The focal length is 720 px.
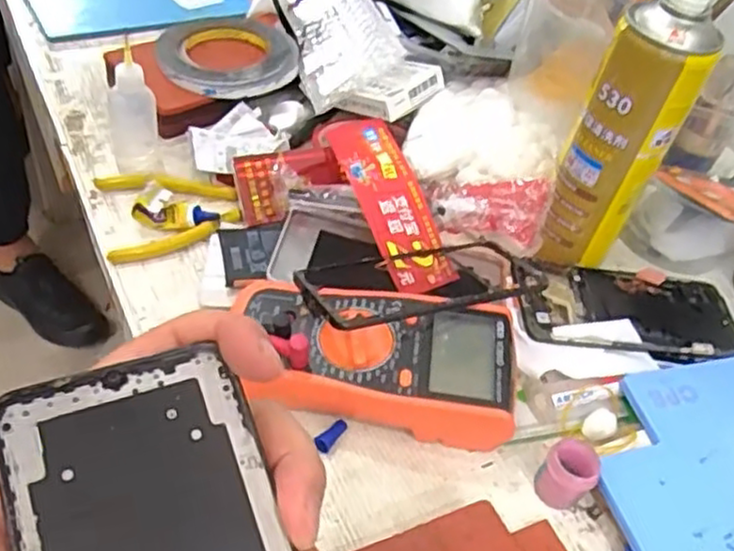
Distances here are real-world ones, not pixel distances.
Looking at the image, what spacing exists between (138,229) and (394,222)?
0.636ft

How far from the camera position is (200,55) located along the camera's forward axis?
713mm

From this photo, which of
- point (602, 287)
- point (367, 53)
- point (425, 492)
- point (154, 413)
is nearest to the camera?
point (154, 413)

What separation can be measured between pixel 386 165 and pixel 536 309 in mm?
153

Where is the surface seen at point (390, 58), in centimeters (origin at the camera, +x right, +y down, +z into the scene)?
(2.0, -18.5, 61.6)

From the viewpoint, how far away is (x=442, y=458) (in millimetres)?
446

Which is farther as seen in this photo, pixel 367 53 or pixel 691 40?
pixel 367 53

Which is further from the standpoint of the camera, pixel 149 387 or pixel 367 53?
pixel 367 53

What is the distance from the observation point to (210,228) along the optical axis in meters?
0.545

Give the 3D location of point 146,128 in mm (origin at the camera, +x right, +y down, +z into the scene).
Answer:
(-178, -119, 583)

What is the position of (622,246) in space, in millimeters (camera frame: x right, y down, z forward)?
(219, -25, 621)

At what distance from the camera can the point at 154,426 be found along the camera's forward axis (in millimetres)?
223

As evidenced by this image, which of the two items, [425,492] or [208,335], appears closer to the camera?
[208,335]

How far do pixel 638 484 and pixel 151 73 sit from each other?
1.665 ft

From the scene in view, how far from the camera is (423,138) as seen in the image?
1.965ft

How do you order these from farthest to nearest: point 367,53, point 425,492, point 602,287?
1. point 367,53
2. point 602,287
3. point 425,492

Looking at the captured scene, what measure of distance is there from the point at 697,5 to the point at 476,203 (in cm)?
19.4

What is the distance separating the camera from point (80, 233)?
5.233 feet

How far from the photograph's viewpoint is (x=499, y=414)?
424 millimetres

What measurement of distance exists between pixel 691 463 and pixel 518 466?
0.104 m

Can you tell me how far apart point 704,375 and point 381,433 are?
0.227 metres

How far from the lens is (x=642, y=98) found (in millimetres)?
463

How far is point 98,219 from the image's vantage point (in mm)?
556
